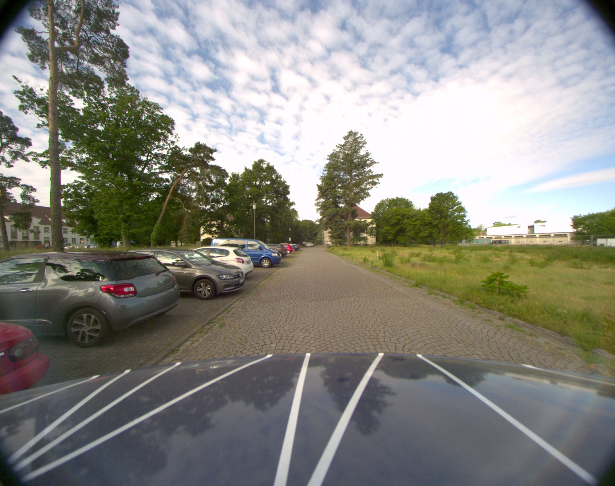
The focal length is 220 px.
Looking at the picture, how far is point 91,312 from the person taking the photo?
320 centimetres

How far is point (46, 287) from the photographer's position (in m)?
3.26

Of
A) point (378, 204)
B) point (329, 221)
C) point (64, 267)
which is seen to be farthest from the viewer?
point (378, 204)

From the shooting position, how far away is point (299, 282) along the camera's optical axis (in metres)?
9.30

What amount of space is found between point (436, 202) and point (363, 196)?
603 inches

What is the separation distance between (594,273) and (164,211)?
46212 millimetres

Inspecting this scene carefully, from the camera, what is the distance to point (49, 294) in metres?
3.25

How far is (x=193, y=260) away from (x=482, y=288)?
27.0 ft

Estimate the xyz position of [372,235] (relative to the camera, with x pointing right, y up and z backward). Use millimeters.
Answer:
(23034, 3605, -77437)

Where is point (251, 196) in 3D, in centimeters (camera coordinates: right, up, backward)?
(-1805, 1525, -6799)

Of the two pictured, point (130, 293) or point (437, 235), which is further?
point (437, 235)

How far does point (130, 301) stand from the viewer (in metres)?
3.57

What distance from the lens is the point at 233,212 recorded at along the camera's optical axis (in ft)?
210

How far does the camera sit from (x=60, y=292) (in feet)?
11.0

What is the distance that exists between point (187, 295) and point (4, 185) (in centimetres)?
5173

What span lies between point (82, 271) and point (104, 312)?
823mm

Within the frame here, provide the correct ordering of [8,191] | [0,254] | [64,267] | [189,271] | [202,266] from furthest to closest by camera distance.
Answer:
1. [8,191]
2. [0,254]
3. [202,266]
4. [189,271]
5. [64,267]

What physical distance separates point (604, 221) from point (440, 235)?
91.0 meters

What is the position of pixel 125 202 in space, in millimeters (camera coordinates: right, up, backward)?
(-31073, 7262, -36581)

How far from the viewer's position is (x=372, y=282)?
9.26 metres

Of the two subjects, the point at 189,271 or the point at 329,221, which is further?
the point at 329,221

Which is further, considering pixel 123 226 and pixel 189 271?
pixel 123 226

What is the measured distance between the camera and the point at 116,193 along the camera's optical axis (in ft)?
103
